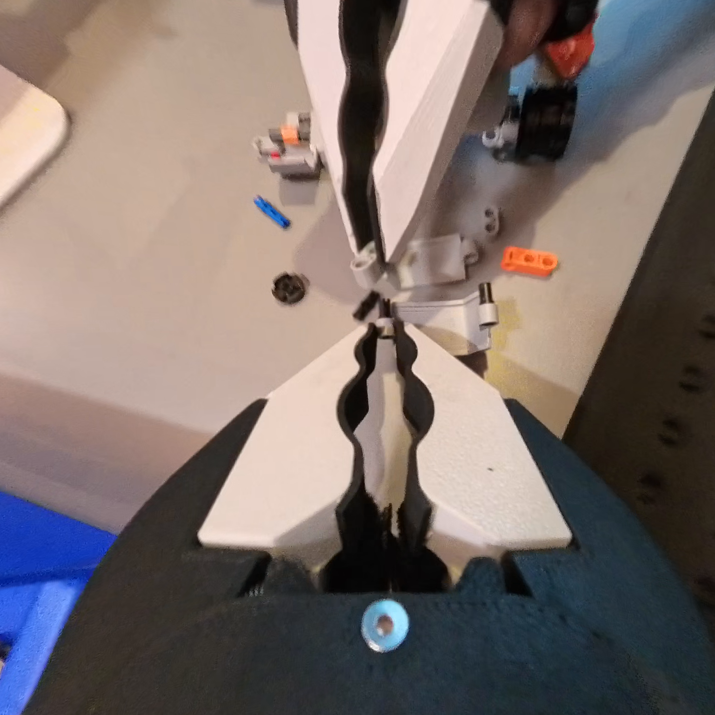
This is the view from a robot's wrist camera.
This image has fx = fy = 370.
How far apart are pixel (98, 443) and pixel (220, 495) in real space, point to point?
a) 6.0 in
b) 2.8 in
a
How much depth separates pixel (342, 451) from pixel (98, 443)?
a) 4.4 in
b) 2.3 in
a
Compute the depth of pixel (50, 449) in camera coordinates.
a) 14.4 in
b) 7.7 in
b
